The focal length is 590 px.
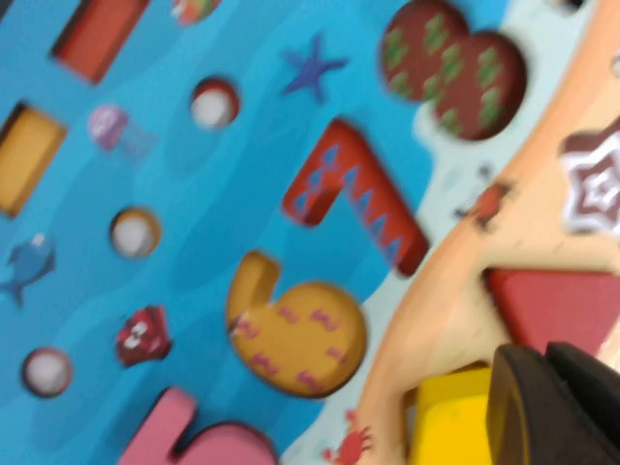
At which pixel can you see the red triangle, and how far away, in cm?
(557, 305), 15.4 cm

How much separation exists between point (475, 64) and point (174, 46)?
8.1 cm

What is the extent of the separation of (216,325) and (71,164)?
5.6cm

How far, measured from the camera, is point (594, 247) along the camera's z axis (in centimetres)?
16.4

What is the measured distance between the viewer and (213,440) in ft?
0.487

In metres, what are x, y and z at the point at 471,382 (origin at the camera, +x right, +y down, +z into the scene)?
(0.041, 0.037, 0.154)

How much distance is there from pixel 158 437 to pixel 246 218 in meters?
0.059

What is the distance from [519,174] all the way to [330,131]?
0.053m

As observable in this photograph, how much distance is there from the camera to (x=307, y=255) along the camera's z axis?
0.157 meters

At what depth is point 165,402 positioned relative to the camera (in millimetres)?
147

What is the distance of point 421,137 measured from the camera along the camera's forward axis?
0.159 meters

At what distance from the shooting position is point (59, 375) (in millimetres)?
157

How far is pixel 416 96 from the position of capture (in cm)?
16.1

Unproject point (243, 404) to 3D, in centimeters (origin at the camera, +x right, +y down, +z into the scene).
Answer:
(-1.8, 4.4, 15.6)

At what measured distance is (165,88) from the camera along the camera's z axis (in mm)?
154
